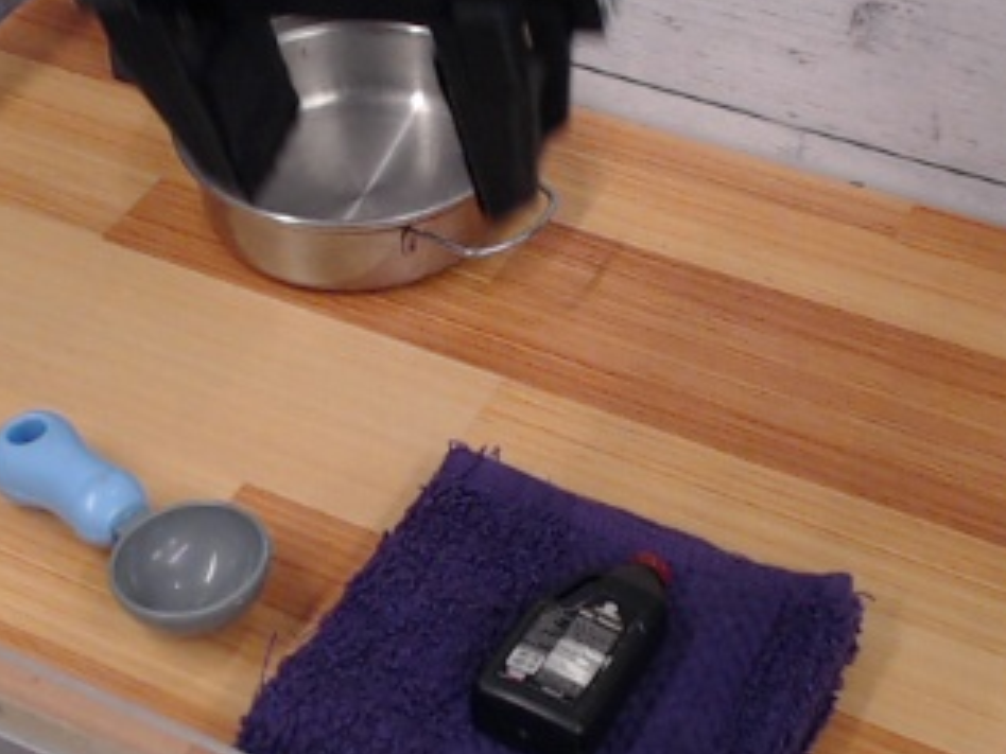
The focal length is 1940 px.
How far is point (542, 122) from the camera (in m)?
0.353
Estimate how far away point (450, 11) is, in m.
0.309
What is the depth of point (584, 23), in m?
0.314
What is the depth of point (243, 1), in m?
0.335
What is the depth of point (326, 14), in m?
0.331
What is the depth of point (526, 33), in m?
0.315
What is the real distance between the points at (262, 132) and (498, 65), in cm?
7.1
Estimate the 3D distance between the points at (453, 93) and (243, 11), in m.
0.043
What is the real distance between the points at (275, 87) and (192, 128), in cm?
2.4
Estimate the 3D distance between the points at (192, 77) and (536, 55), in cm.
6.4
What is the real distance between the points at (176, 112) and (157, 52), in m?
0.015
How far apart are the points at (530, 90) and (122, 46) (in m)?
0.075
